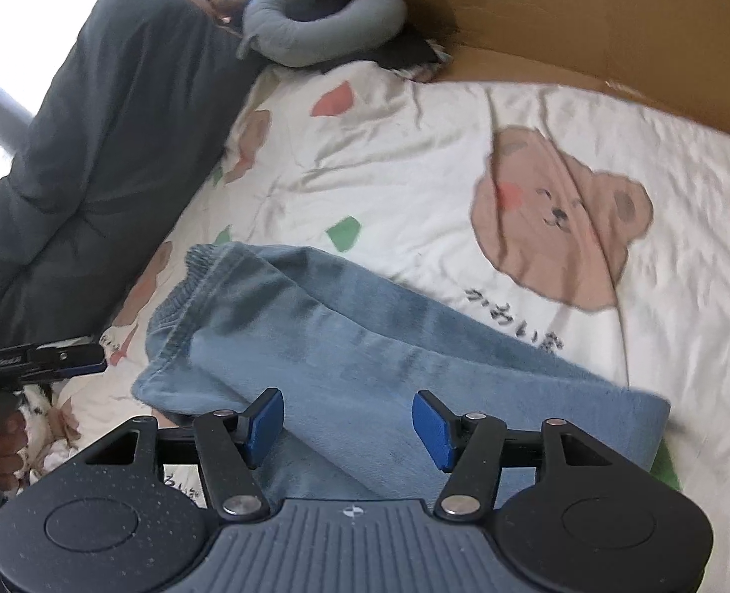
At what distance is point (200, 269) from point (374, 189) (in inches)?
9.08

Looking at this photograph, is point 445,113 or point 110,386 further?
point 110,386

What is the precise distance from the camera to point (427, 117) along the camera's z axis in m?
0.44

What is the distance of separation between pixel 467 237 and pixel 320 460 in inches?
9.59

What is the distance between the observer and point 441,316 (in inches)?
11.54

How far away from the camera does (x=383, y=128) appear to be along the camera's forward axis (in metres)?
0.47

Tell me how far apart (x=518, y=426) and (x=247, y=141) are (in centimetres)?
59.0

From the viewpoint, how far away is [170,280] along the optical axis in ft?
1.86

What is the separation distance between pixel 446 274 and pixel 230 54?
0.56 m

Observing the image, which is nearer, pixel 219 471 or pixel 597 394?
pixel 219 471

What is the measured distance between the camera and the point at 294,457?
0.30 meters

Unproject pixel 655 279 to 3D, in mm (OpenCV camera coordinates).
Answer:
(240, -17, 236)

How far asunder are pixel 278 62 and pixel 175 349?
507 mm

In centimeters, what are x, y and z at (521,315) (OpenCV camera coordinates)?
(12.7, 1.5, 28.2)

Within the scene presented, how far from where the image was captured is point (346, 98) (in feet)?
1.59

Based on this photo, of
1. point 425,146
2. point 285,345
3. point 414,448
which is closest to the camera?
point 414,448

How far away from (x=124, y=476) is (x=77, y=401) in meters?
0.69

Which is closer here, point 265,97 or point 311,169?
point 311,169

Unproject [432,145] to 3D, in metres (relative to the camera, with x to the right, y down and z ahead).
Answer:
(0.082, -0.184, 0.418)

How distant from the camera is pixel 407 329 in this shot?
1.014 feet

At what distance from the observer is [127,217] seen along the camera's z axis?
58.4 cm

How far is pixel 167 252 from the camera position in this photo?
0.62 meters

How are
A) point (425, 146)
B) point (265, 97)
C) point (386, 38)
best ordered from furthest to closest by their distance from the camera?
point (265, 97)
point (386, 38)
point (425, 146)
